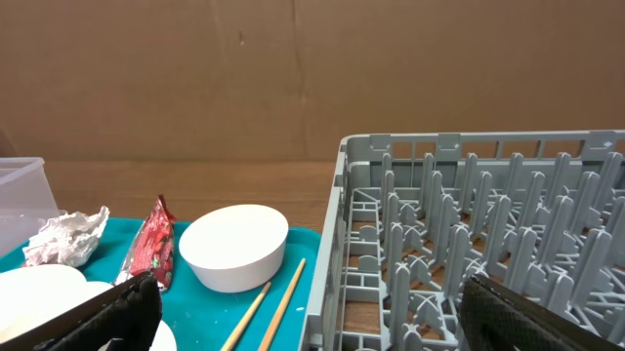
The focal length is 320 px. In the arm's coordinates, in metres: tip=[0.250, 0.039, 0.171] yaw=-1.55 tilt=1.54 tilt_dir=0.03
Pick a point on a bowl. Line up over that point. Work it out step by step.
Bowl: pixel (234, 247)
Where the gripper would land: below the image
Offset right in the image ≈ -0.101 m
Offset up in the image ≈ 0.224 m
Image right, in the arm's axes = (cos(yaw), sin(yaw)) = (cos(-1.55), sin(-1.55)) = (0.021, -1.000)
Image up, in the arm's axes = (-sin(yaw), cos(yaw)) = (1.000, 0.021)
Move = offset right * image right + offset up * image up = -0.101 * (0.021, -1.000) + 0.224 * (1.000, 0.021) = (0.222, 0.106) m
Target = tip + move = (0.250, 0.039) + (0.222, 0.106) = (0.472, 0.145) m
Distance to move = sqrt(0.222^2 + 0.106^2) = 0.246 m
Lined up before moving (within 0.02 m)? 0.246 >= 0.02, so no
